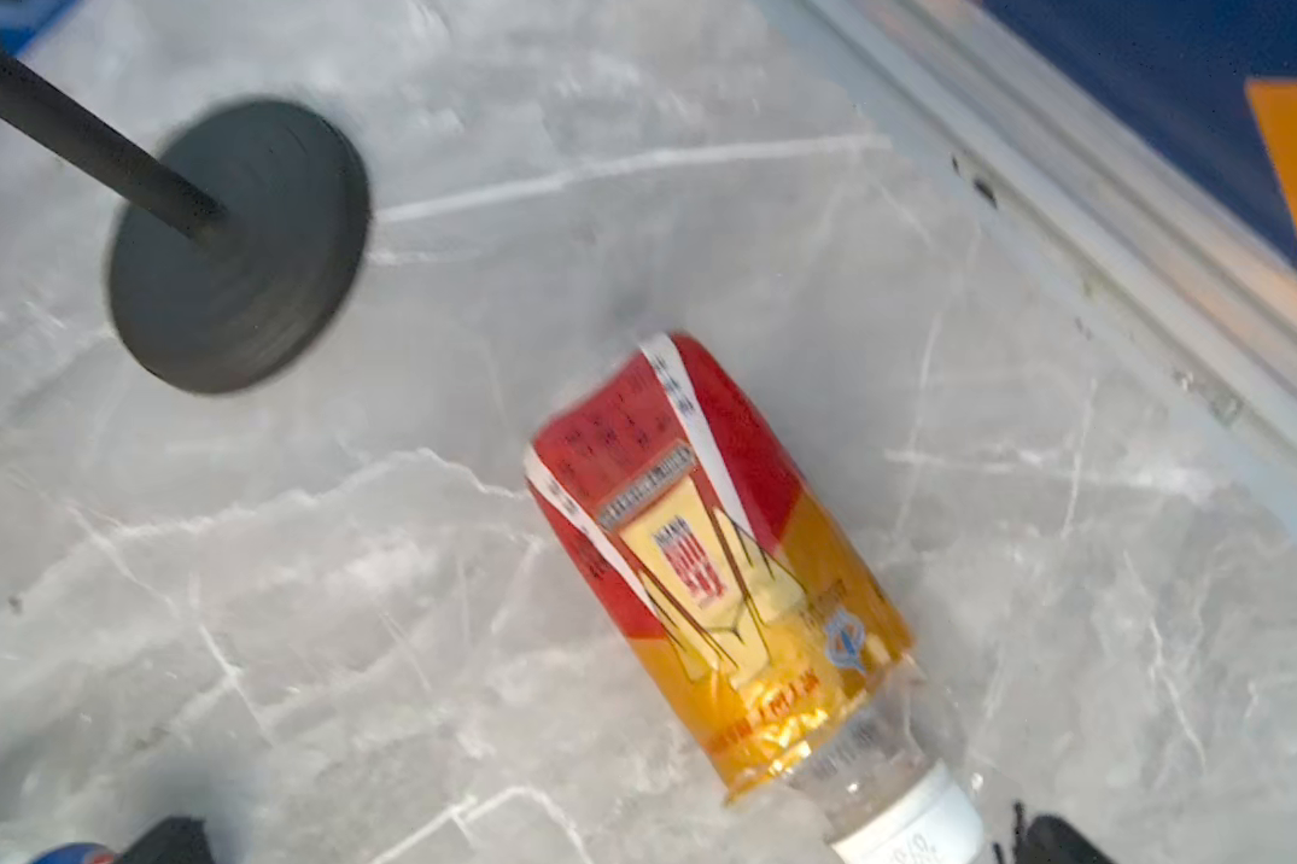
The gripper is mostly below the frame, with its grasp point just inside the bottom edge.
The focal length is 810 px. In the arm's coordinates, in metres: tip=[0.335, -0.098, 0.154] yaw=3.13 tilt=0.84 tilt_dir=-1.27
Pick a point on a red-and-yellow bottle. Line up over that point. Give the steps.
Red-and-yellow bottle: at (716, 571)
Going straight down, the gripper lands at: (733, 779)
Error right in the image ≈ 0.001 m
Error up in the image ≈ 0.041 m
Image right, in the arm's axes = (cos(yaw), sin(yaw)) = (cos(3.13), sin(3.13)) = (-1.000, 0.012)
Image up, in the arm's axes = (-sin(yaw), cos(yaw)) = (-0.012, -1.000)
Move = error right · image right + error up · image up = 0.001 · (-1.000, 0.012) + 0.041 · (-0.012, -1.000) = (-0.001, -0.041) m
Goal = tip + move = (0.335, -0.098) + (-0.001, -0.041) = (0.334, -0.139) m
Distance to move = √((-0.001)² + (-0.041)²) = 0.041 m
Lined up before the move (within 0.02 m)? 0.041 ≥ 0.02, so no
